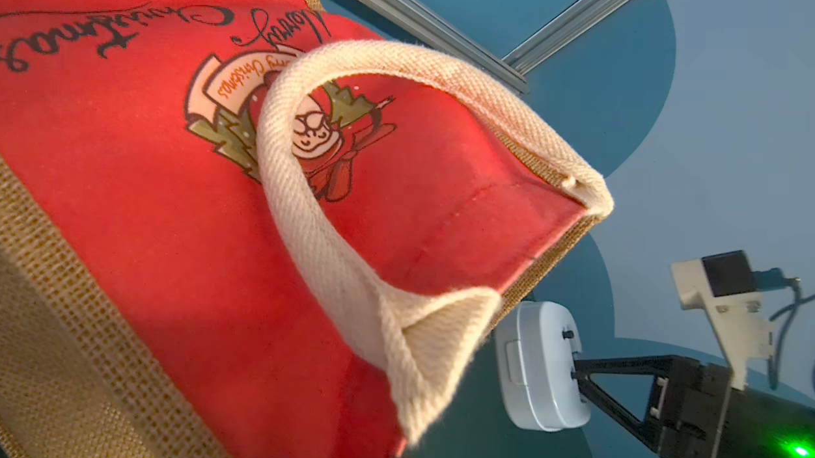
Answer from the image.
**Question:** What's the lateral misalignment of the bag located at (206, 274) relative to the jaws?
**Answer:** left: 3.9 centimetres

**Question:** Homework: in the wrist camera image, how far above or below the gripper axis is the bag?
**Answer:** up: 1.3 centimetres

**Question:** Tell me whether the jaws would still fall short of the bag once pushed 5.7 centimetres along their axis.
**Answer:** nope

